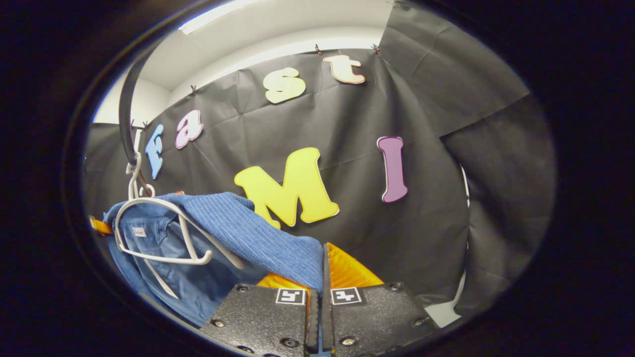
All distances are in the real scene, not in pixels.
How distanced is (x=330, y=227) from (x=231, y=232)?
0.50 metres

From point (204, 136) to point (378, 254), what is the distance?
97.5 centimetres

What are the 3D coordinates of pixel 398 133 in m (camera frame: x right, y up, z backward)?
(0.342, 0.237, -0.592)

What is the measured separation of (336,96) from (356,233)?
0.65 meters

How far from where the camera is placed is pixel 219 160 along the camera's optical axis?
574 millimetres

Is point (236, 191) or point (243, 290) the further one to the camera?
point (236, 191)

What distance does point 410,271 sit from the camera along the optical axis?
0.56 metres

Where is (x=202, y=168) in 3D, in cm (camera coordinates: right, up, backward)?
(-51.7, 7.1, -56.4)

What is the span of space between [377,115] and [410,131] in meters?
0.17

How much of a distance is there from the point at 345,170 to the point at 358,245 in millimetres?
333

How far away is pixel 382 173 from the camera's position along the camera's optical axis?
57.4cm

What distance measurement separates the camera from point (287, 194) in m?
0.56

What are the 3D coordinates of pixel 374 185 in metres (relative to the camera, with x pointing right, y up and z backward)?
(0.209, -0.014, -0.570)

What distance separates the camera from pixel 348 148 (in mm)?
585

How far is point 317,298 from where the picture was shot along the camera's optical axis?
65 mm

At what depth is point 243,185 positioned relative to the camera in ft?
1.83

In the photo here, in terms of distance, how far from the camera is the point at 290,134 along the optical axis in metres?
0.59

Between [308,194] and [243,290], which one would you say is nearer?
[243,290]

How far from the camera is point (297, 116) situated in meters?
0.59

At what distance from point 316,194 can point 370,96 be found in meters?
0.56
